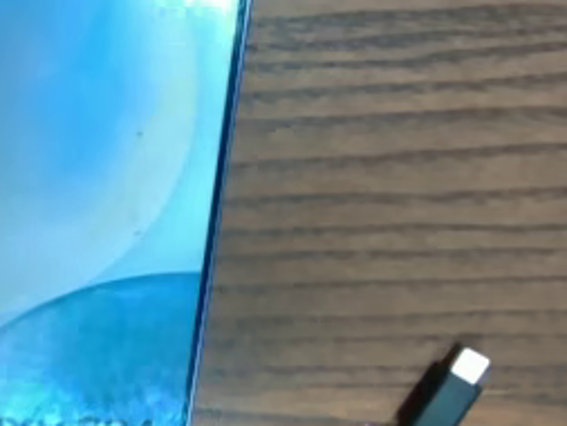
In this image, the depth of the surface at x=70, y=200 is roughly 149 mm.
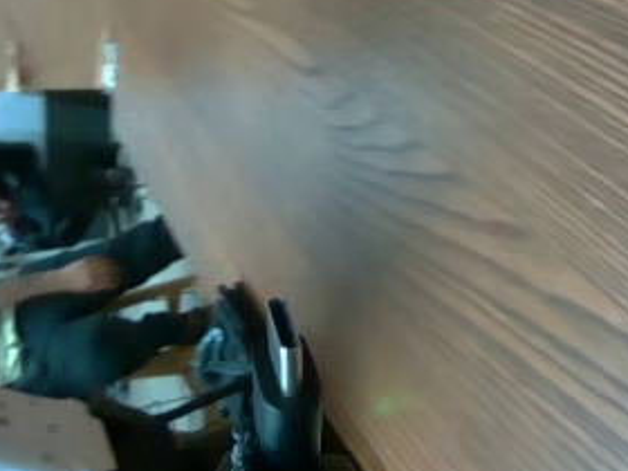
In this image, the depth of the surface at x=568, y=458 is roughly 290 mm.
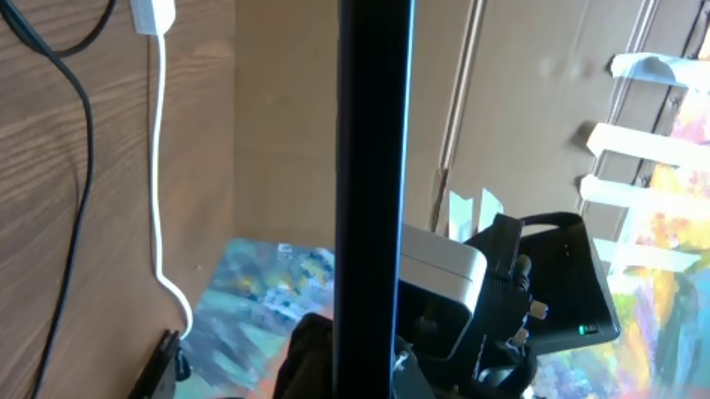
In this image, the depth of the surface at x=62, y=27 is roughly 370 mm.
